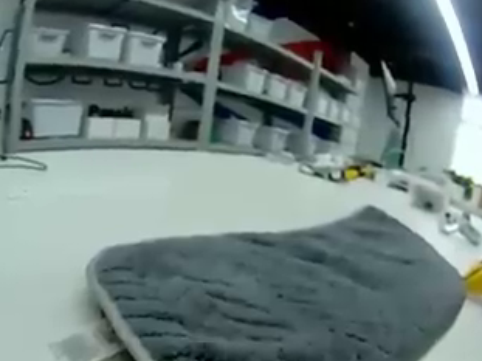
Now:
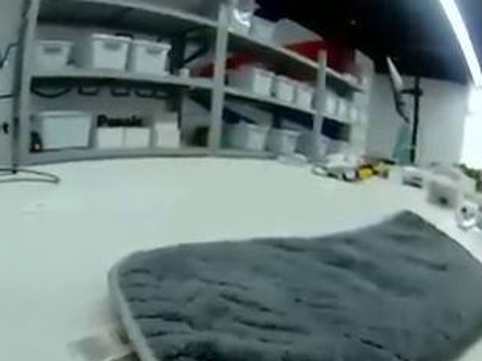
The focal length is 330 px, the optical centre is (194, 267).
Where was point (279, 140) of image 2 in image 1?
[269, 137]
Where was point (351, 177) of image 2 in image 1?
[336, 177]
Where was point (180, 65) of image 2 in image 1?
[174, 59]
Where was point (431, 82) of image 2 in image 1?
[425, 89]
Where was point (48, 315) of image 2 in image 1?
[33, 297]
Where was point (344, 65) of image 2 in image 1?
[339, 67]
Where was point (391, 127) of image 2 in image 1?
[381, 131]
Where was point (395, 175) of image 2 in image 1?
[382, 178]
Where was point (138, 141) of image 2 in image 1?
[129, 132]
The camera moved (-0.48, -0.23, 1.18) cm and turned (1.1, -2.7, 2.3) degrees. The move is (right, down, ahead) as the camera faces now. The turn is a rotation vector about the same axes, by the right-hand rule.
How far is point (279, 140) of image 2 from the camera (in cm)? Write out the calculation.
In image 1: (269, 137)
Lens distortion: too large to triangulate
Depth by eye ≈ 331.3 cm
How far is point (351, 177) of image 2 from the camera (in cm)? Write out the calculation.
In image 1: (336, 177)
Lens distortion: too large to triangulate
Depth by eye ≈ 100.4 cm
